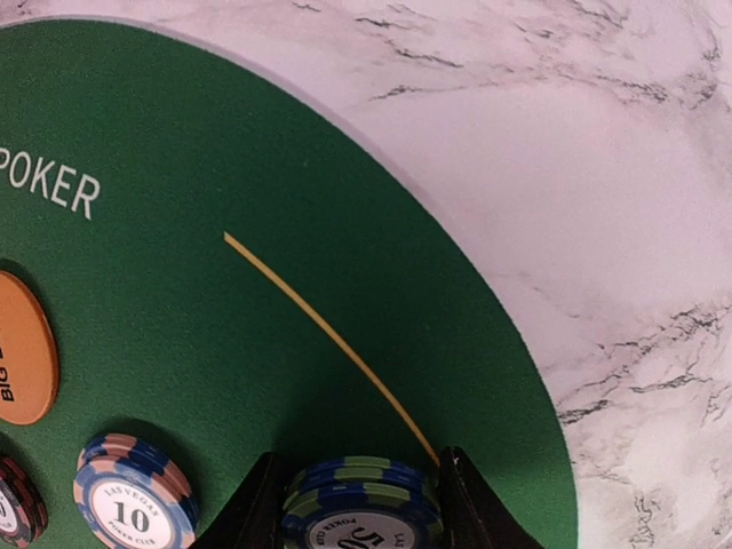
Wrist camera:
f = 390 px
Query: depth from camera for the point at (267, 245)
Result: 89 mm.
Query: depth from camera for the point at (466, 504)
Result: 69 mm.
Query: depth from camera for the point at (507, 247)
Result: 95 mm.
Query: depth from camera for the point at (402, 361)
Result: 93 mm.
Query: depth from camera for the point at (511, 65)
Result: 91 mm.
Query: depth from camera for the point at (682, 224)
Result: 98 mm.
